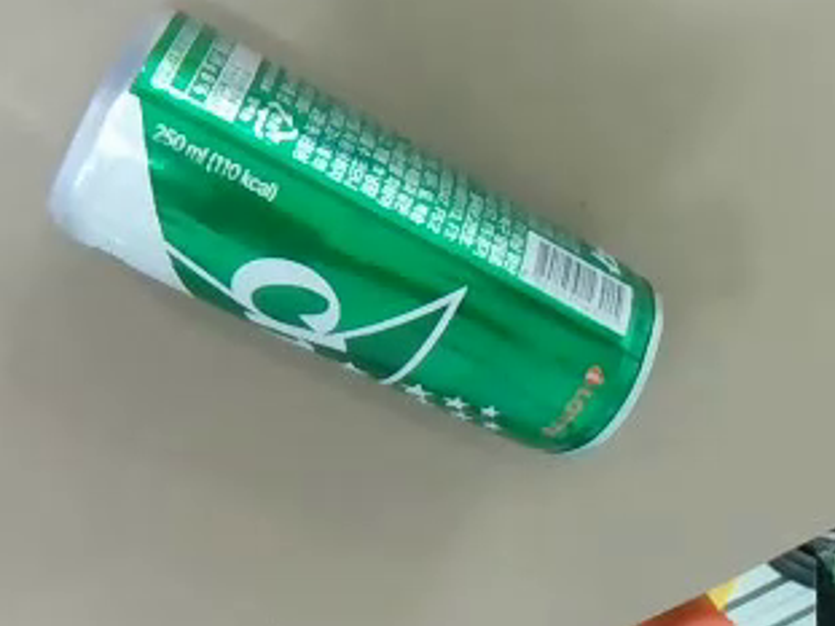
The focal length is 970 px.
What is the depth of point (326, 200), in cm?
17.4
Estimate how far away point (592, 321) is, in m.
0.198
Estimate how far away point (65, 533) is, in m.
0.231
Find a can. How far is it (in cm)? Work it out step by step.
Location: (358, 272)
Edges: (91, 106), (643, 382)
Size in the image = sqrt((643 - 91)^2 + (382 - 106)^2) = 617 px
Actual size: about 12.5 cm
Distance from the camera = focal length * actual size / size in the image = 970 * 12.5 / 617 = 19.7 cm
